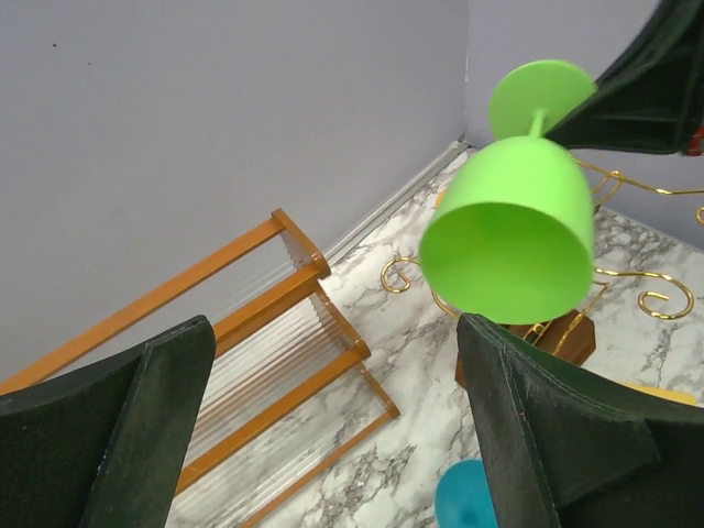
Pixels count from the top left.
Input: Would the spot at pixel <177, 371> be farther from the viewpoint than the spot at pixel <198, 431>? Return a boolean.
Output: false
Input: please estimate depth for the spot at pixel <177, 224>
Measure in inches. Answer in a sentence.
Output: The camera sees the spot at pixel <177, 224> at a depth of 23 in.
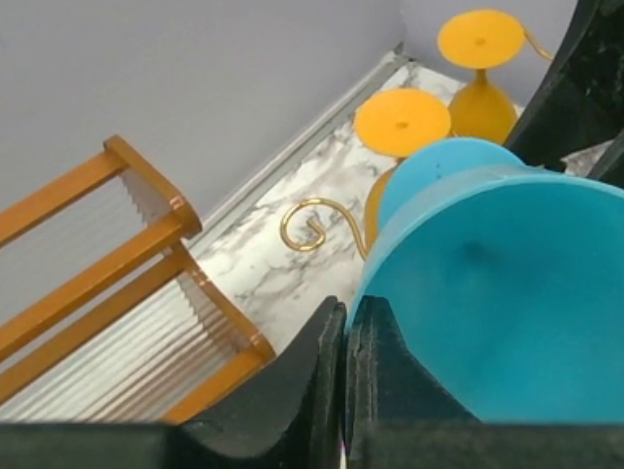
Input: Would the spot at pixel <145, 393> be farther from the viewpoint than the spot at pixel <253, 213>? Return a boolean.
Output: false
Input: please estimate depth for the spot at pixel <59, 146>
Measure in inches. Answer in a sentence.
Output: The camera sees the spot at pixel <59, 146> at a depth of 25 in.
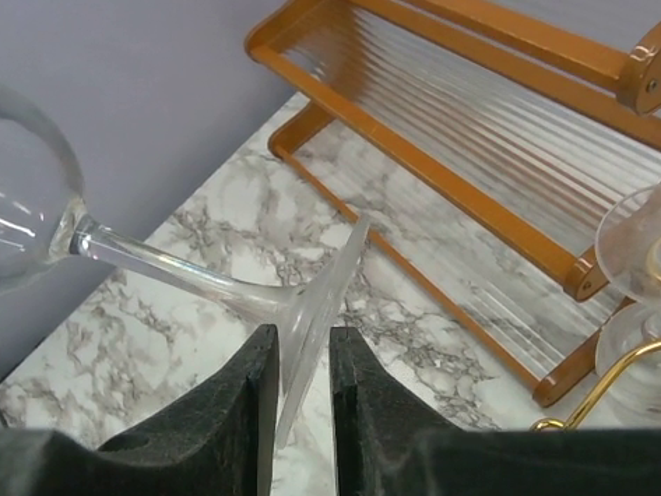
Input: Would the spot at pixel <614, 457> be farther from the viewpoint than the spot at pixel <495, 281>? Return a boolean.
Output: false
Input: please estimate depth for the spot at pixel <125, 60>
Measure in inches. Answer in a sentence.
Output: The camera sees the spot at pixel <125, 60> at a depth of 28 in.
